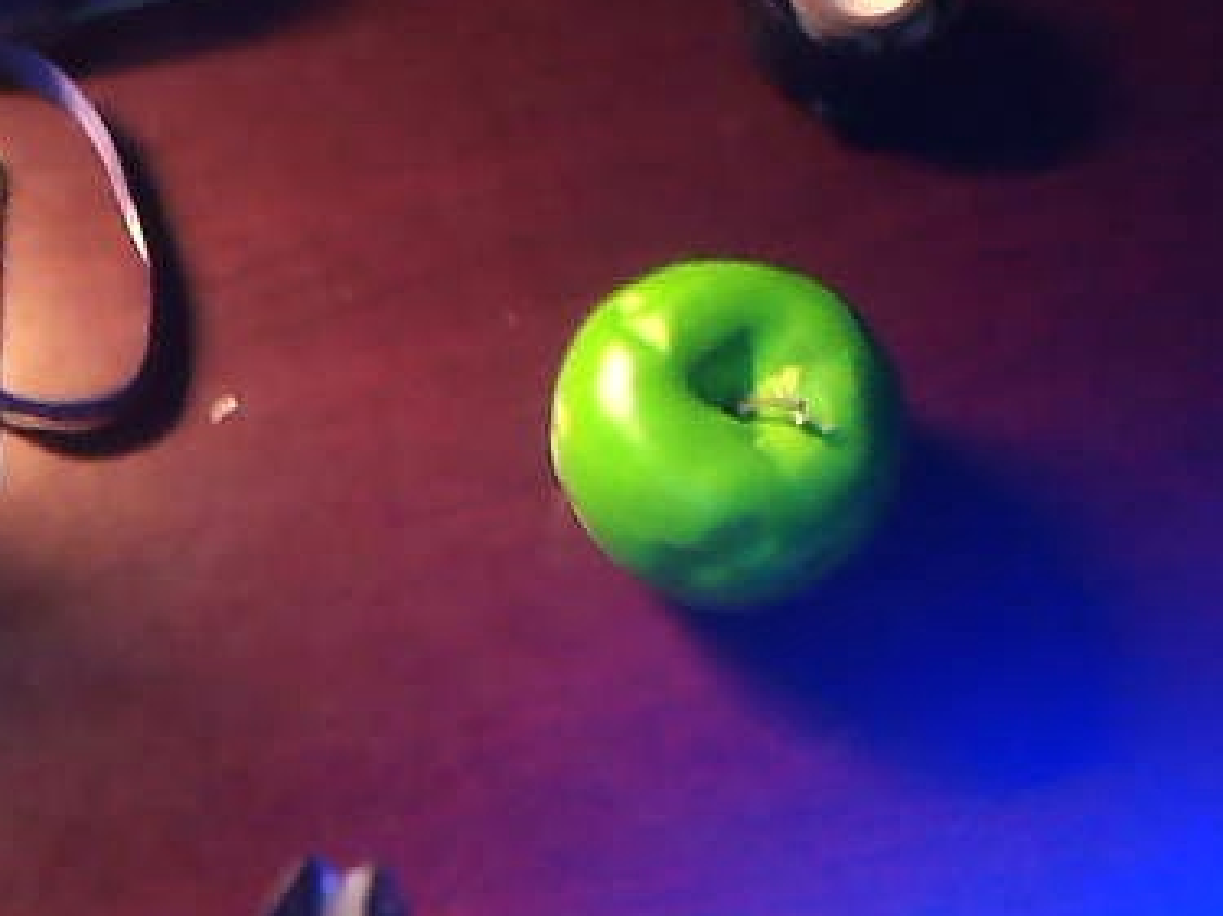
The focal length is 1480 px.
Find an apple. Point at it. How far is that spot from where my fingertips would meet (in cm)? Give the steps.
Where the fingertips would meet: pixel (339, 890), depth ≈ 9.5 cm
Apple: pixel (728, 422), depth ≈ 31.3 cm
Ahead = object depth - fingertip depth = 31.3 - 9.5 = 21.8 cm
Right of the fingertips ≈ 6.1 cm
Down from the fingertips ≈ -1.1 cm
Straight-line distance = √(ahead² + right² + down²) = √(21.8² + 6.1² + (-1.1)²) = 22.7 cm
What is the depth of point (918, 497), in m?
0.385
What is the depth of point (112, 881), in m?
0.345
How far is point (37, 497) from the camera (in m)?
0.389
